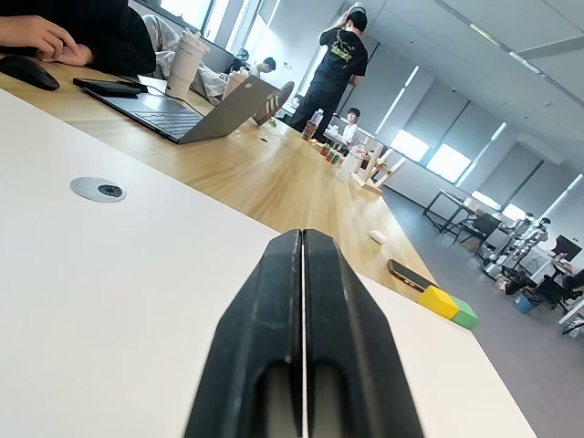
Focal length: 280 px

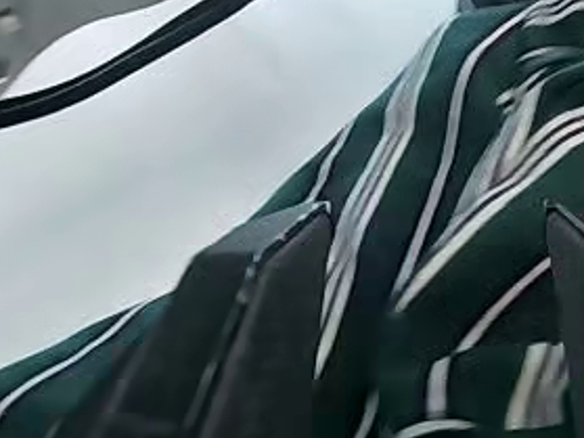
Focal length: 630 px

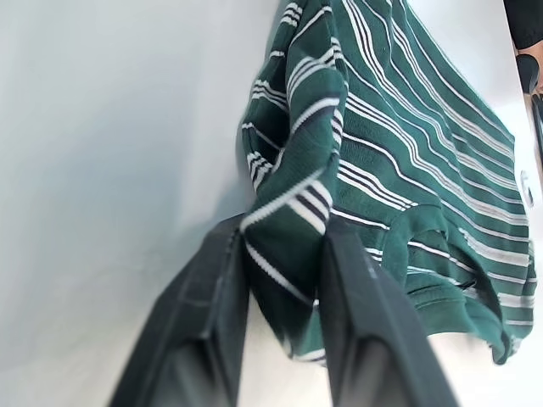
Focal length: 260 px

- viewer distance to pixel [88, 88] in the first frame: 63.4 cm
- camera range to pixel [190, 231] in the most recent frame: 9.3 cm
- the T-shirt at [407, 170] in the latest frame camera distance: 16.2 cm
